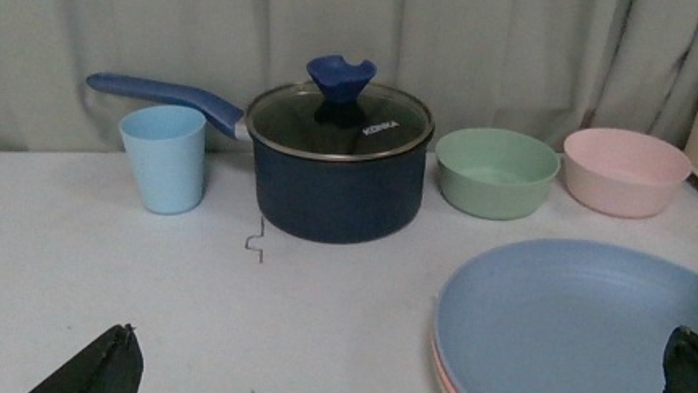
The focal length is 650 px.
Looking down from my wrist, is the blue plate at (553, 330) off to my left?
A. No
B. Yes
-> A.
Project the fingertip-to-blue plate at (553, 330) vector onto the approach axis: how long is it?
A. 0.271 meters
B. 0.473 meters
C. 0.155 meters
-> A.
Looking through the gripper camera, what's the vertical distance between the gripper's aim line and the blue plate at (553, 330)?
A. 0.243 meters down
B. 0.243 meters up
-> A.
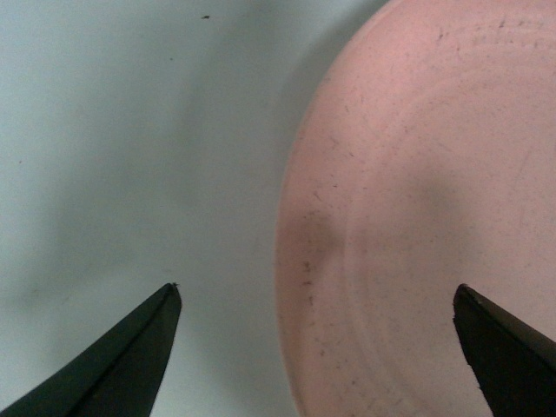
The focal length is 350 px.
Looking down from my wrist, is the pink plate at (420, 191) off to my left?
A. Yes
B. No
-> B.
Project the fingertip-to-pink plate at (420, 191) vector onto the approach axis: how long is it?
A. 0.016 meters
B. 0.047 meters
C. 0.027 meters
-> B.
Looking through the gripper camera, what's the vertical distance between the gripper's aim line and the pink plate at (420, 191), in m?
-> 0.008 meters up
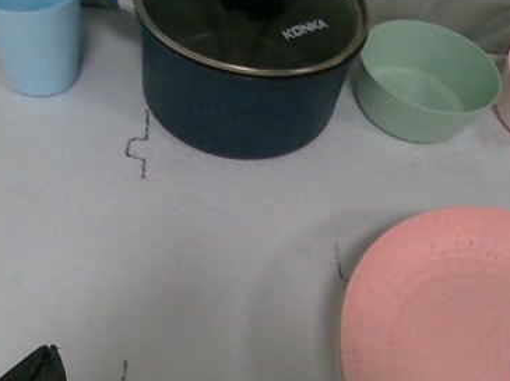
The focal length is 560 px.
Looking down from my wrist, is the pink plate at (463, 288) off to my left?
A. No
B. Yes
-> A.
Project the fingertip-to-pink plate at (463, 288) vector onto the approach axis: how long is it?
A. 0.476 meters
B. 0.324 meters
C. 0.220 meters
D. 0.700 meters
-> C.
